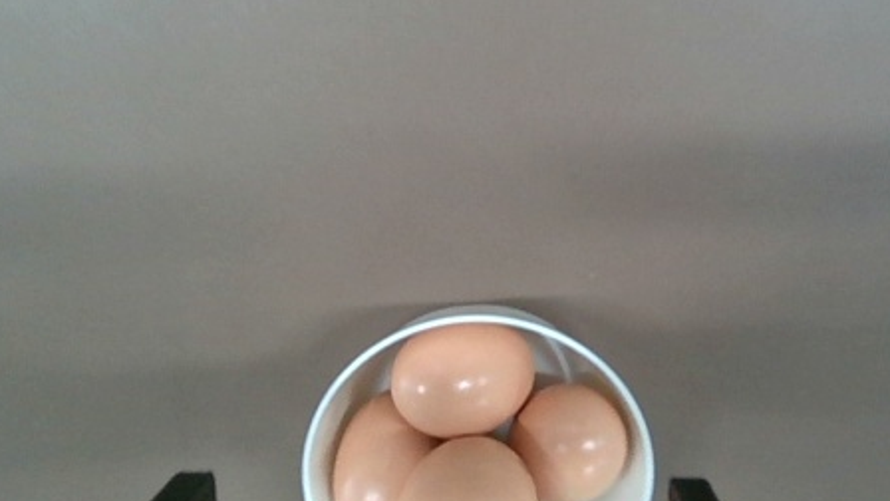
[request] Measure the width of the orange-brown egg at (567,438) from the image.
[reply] I'd estimate 3.8 cm.
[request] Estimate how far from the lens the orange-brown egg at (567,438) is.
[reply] Close to 27.4 cm.
